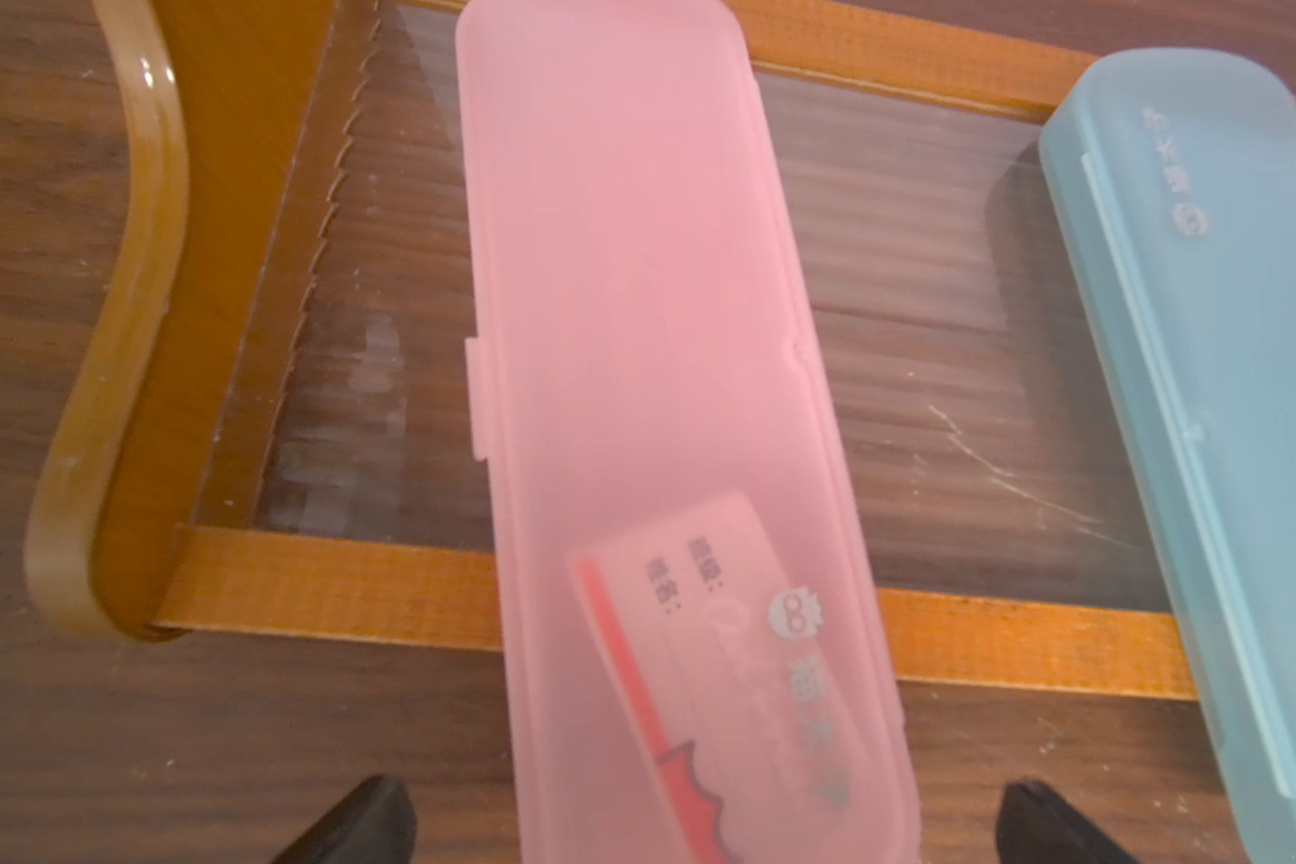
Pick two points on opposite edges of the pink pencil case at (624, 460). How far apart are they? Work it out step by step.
Actual size ≈ 7.7 cm
Opposite edges: (489, 476), (837, 436)
Apparent size = √((837 − 489)² + (476 − 436)²) = 350 px
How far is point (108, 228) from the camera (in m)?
0.153
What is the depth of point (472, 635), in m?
0.122
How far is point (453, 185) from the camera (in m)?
0.166
